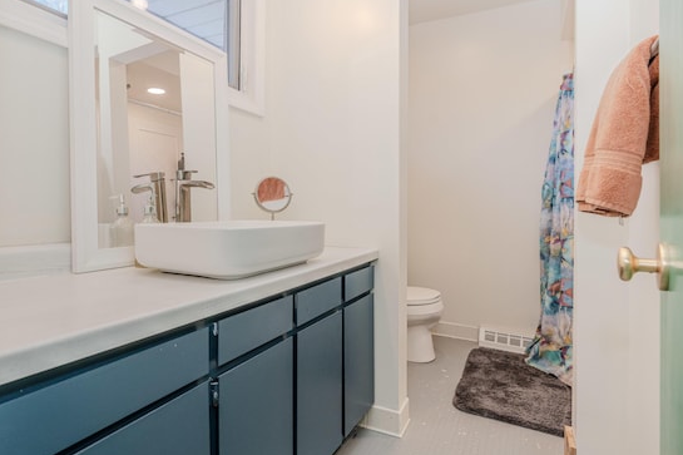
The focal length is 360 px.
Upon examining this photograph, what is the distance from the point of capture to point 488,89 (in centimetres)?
265

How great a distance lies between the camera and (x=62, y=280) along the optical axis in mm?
1053

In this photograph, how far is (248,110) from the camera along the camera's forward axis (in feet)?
5.95

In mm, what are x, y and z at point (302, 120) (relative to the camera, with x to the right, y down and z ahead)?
(-199, -558, 1892)

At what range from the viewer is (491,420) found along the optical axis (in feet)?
5.85

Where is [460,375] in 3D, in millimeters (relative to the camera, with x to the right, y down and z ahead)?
(736, 905, 2243)

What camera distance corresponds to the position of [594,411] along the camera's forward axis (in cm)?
131

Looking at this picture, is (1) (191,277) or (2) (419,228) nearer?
(1) (191,277)

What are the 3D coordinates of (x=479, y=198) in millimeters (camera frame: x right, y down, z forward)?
(1057, -224, 2733)

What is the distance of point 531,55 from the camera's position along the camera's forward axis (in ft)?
8.16

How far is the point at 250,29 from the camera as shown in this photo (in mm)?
1864

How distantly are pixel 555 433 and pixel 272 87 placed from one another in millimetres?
2193

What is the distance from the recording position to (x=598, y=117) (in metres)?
0.97

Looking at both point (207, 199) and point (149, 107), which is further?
point (207, 199)

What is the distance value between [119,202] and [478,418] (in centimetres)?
183

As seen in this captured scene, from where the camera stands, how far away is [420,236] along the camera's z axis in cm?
298

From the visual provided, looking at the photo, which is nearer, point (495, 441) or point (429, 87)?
point (495, 441)

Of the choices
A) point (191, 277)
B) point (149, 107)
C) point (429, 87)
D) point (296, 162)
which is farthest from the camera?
point (429, 87)

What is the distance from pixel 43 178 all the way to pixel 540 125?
8.99ft

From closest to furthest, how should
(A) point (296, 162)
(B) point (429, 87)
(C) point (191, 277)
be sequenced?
(C) point (191, 277) < (A) point (296, 162) < (B) point (429, 87)

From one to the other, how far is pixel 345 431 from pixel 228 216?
3.39ft

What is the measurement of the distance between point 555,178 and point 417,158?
106 centimetres

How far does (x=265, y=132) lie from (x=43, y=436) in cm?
157
